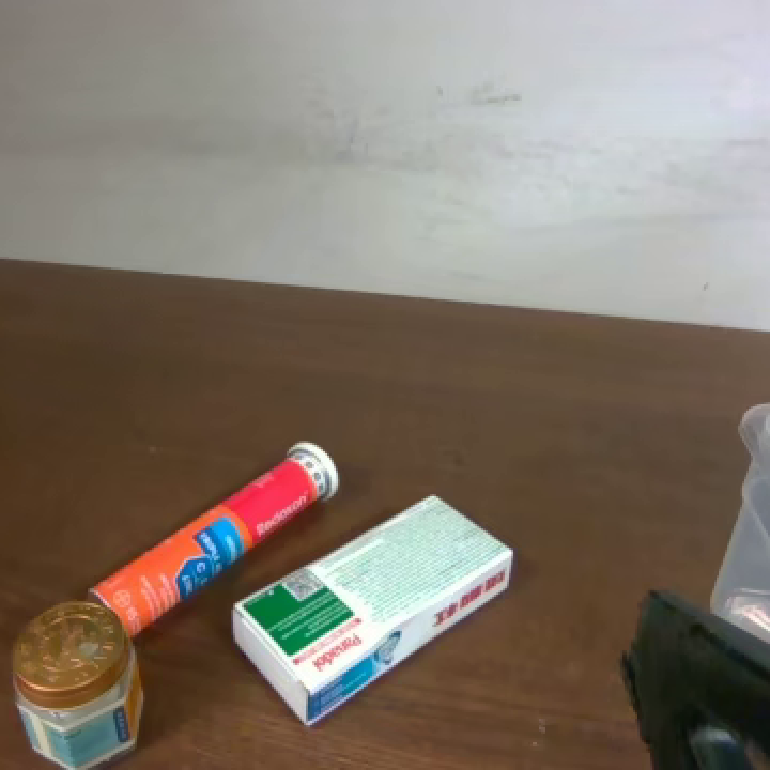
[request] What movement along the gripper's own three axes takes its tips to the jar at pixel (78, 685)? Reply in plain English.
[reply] 7.3 cm to the left, 11.7 cm down and 9.1 cm forward, relative to the hand.
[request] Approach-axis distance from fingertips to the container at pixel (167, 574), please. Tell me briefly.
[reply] Roughly 16.8 cm.
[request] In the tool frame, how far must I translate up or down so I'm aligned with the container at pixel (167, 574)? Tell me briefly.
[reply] It's 13.7 cm down in the gripper's frame.
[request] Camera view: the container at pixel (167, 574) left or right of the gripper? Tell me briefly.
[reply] I'm going with left.
